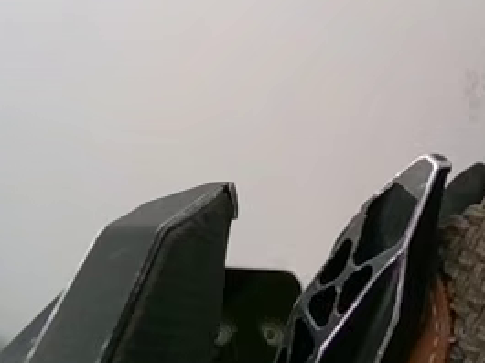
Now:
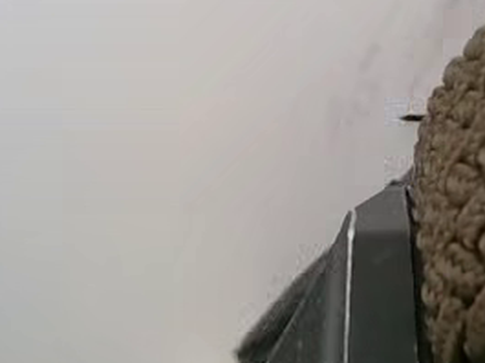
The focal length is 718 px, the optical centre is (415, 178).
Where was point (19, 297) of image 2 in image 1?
hidden
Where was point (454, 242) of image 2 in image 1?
on the gripper
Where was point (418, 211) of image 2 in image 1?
on the gripper
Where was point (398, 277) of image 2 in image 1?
on the gripper
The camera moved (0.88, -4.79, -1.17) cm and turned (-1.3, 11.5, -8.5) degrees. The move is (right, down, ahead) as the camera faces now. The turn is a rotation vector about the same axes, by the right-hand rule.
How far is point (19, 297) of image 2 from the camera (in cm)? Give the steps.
Same point in image 1: hidden, so can't triangulate
Estimated depth ≈ 85.4 cm
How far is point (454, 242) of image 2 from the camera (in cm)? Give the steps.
Same point in image 1: it moves with the camera, so can't triangulate
Estimated depth ≈ 6.8 cm
